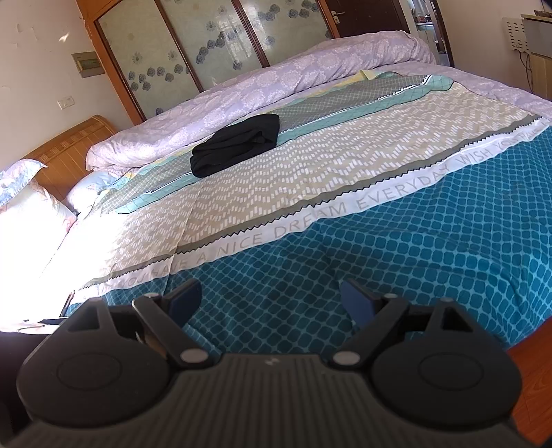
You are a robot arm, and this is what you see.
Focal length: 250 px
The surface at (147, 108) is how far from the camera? I'd say 219.1 centimetres.
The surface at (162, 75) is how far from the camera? I'd say 200.8 centimetres.
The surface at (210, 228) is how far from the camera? I'd say 38.3 centimetres.
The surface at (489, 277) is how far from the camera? I'd say 14.2 centimetres.
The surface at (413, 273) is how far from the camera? I'd say 18.3 centimetres.
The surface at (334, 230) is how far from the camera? I'd say 26.6 centimetres.
